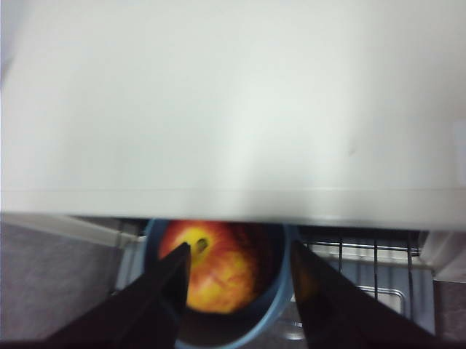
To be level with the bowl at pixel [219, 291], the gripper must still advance 38 mm.
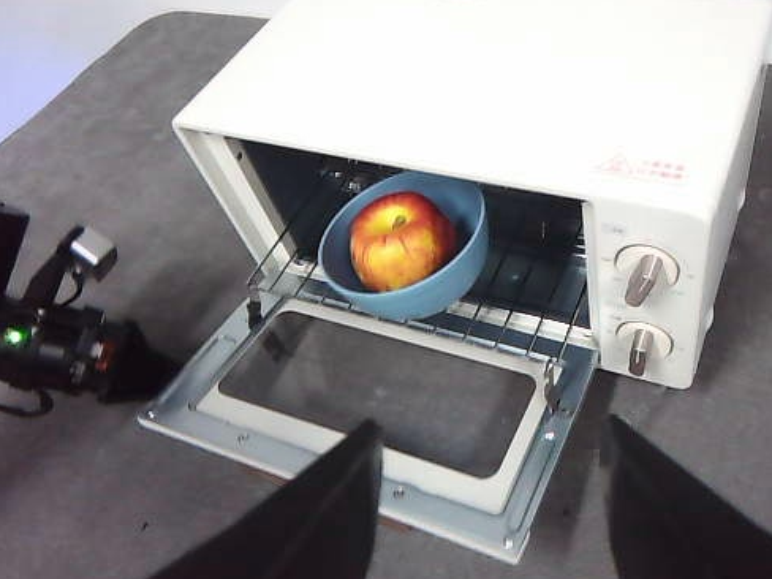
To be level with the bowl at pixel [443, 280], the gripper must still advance 306 mm.
